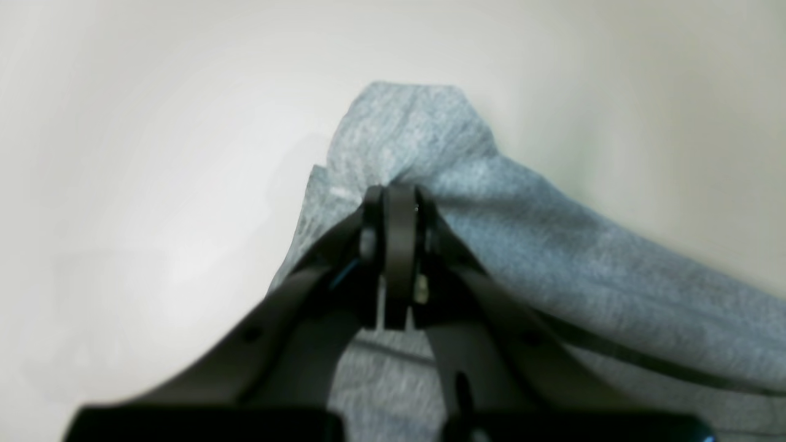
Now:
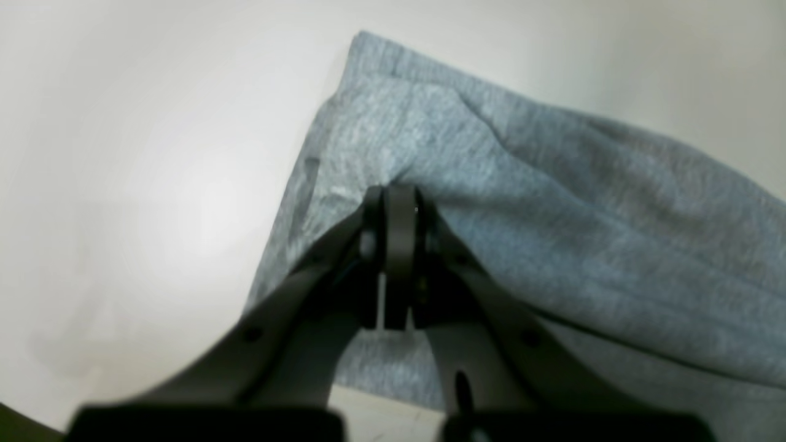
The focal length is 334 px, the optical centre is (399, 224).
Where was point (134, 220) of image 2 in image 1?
[94, 390]
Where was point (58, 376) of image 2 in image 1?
out of view
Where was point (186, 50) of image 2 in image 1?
[154, 238]
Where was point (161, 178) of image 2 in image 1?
[123, 350]
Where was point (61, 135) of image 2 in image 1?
[33, 315]
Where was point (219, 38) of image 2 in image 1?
[183, 227]
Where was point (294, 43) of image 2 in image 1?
[247, 228]
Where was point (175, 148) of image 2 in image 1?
[137, 322]
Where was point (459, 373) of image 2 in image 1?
on the gripper
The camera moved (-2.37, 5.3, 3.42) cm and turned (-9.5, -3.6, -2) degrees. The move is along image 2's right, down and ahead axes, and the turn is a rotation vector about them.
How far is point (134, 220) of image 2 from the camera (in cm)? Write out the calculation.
In image 1: (94, 390)
Lens distortion: small
Without the rotation = (94, 390) rotated by (9.5, 3.6, 2) degrees = (143, 310)
Shift in y = 310 - 220 = 90 px
Pixels from centre = 310 - 224 = 86 px
Depth = (focal length × move down - pixels from centre × move ahead) / shift = (334 × 5.3 - 86 × 3.42) / 90 = (1770.2 - 294.12) / 90 = 1476.08 / 90 = 16.4 cm
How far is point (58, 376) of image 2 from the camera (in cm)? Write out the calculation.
In image 1: out of view, so can't triangulate
Depth by eye ≈ 16.3 cm
